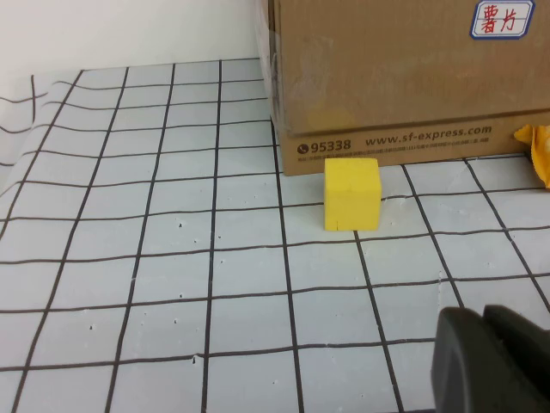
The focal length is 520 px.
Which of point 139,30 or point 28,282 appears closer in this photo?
point 28,282

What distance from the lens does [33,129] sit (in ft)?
1.572

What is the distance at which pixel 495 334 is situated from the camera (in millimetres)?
97

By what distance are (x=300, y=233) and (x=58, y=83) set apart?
0.340 meters

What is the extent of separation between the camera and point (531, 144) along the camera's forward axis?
1.302 feet

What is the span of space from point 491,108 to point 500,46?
0.164ft

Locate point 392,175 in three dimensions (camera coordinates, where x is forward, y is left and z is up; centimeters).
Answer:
(39.7, -9.2, 2.9)

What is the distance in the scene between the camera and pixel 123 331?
304 mm

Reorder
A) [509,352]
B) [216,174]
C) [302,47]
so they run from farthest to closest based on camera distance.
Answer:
[216,174]
[302,47]
[509,352]

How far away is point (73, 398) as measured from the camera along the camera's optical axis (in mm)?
274

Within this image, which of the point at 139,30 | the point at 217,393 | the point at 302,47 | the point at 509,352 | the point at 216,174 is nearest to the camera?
the point at 509,352

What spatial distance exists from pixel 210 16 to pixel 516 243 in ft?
1.209

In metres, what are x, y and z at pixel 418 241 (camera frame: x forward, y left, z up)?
(0.342, -0.097, -0.018)

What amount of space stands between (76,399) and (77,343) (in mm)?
36

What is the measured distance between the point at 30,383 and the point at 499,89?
346 mm

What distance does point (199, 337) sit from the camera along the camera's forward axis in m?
0.297

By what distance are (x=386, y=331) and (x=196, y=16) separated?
1.264ft

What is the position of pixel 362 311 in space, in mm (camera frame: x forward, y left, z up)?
(303, -53, -57)

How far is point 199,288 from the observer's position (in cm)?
32.5

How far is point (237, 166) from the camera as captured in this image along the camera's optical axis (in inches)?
16.54

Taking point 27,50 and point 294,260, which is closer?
point 294,260

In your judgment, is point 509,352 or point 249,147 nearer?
point 509,352

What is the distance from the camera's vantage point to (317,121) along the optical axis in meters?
0.367
